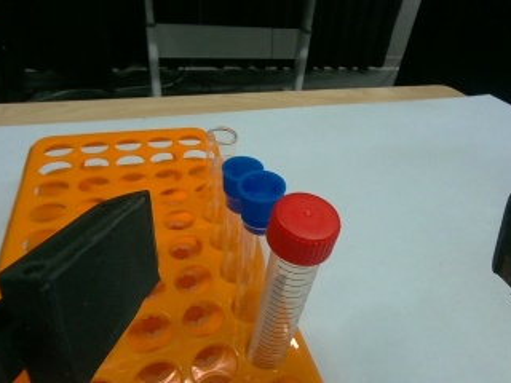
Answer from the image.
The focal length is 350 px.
Q: how wide the red cap is?
A: 0.020m
